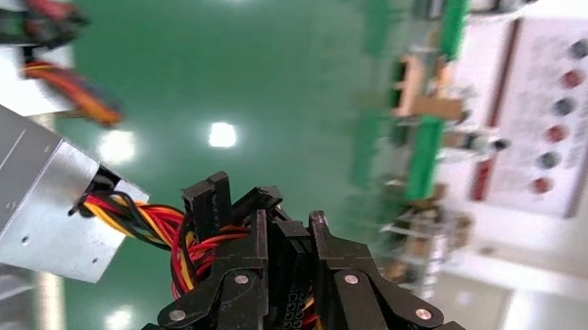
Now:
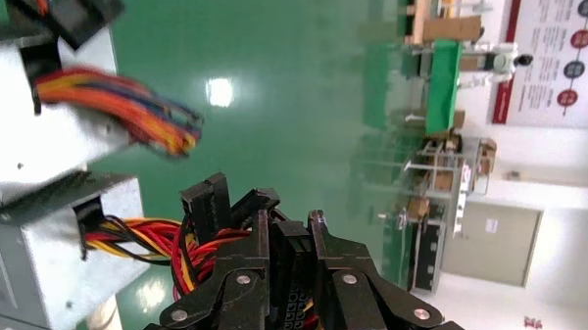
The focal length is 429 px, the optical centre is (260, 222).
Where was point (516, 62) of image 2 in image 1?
[494, 145]
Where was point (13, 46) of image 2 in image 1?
[17, 46]
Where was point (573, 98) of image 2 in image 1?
[548, 186]
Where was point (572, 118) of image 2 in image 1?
[545, 205]
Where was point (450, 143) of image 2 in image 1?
[430, 213]
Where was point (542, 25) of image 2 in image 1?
[521, 117]
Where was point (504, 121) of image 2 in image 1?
[481, 199]
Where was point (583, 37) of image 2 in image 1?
[558, 133]
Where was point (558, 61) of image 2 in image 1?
[535, 150]
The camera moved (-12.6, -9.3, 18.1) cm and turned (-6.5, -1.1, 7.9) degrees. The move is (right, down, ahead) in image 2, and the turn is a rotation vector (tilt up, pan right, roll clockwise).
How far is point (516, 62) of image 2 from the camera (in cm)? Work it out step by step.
Match in image 1: (494, 145)
Lens distortion: small
Corrected for the turn = (494, 145) rotated by (6.5, 1.1, -7.9) degrees = (496, 59)
Shift in x = 496 − 516 = -20 px
Pixels from centre = 496 − 260 = 236 px
Depth = (focal length × move right − pixels from centre × move ahead) ÷ shift = (429 × (-12.6) − 236 × 18.1) ÷ (-20) = (-5405.4 − 4271.6) ÷ (-20) = -9677 ÷ (-20) = 483.9 cm
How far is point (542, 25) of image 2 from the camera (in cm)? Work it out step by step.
Match in image 1: (521, 117)
Lens distortion: small
Corrected for the turn = (521, 117) rotated by (6.5, 1.1, -7.9) degrees = (522, 24)
Shift in x = 522 − 542 = -20 px
Pixels from centre = 522 − 260 = 262 px
Depth = (focal length × move right − pixels from centre × move ahead) ÷ shift = (429 × (-12.6) − 262 × 18.1) ÷ (-20) = (-5405.4 − 4742.2) ÷ (-20) = -10147.6 ÷ (-20) = 507.4 cm
